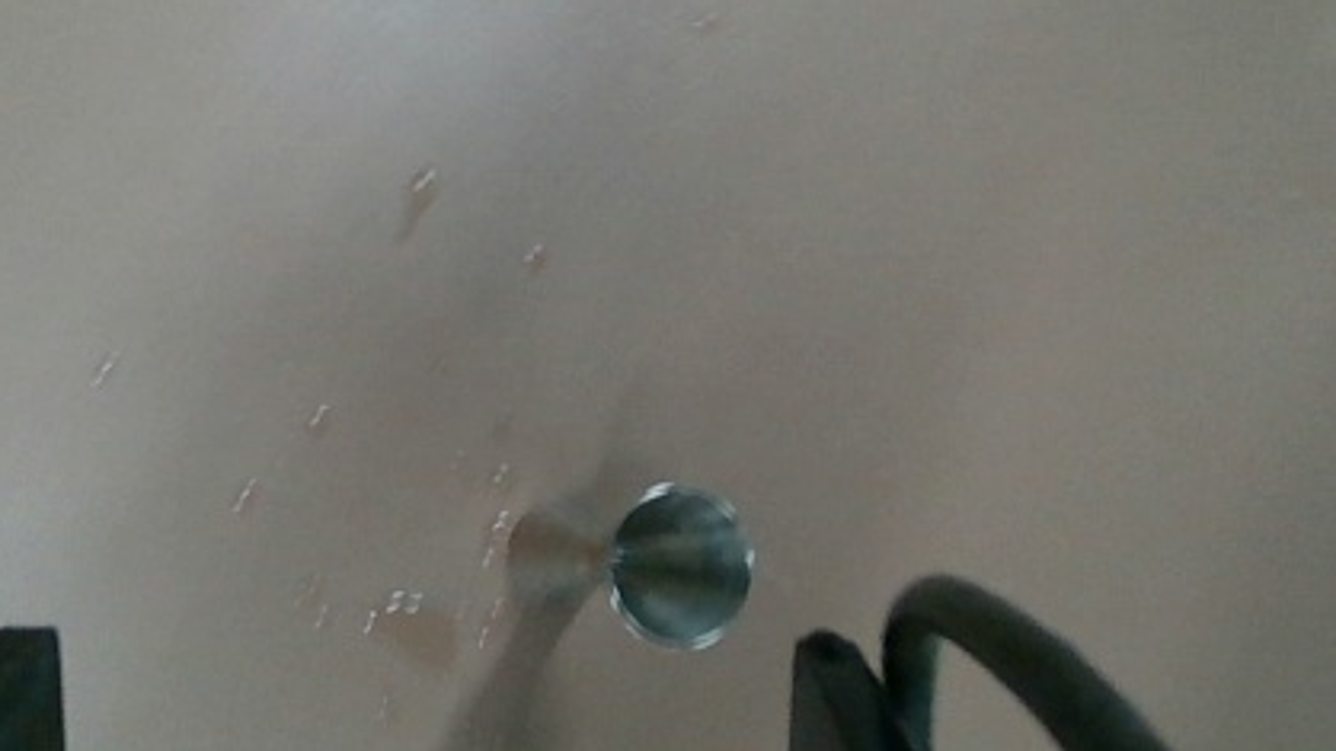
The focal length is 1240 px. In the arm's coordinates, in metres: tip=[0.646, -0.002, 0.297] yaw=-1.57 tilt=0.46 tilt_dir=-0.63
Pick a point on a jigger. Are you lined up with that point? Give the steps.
Jigger: pixel (679, 564)
Spot straight below the gripper: (246, 628)
Gap right in the picture ≈ 0.123 m
Gap up in the picture ≈ 0.020 m
Picture right, in the arm's axes = (cos(yaw), sin(yaw)) = (cos(-1.57), sin(-1.57)) = (0.001, -1.000)
Picture up, in the arm's axes = (-sin(yaw), cos(yaw)) = (1.000, 0.001)
Move = gap right · picture right + gap up · picture up = 0.123 · (0.001, -1.000) + 0.020 · (1.000, 0.001) = (0.020, -0.123) m
Target = tip + move = (0.646, -0.002) + (0.020, -0.123) = (0.666, -0.125) m
Length of the move = √(0.020² + (-0.123)²) = 0.125 m
Lined up (within 0.02 m)? 0.125 ≥ 0.02, so no
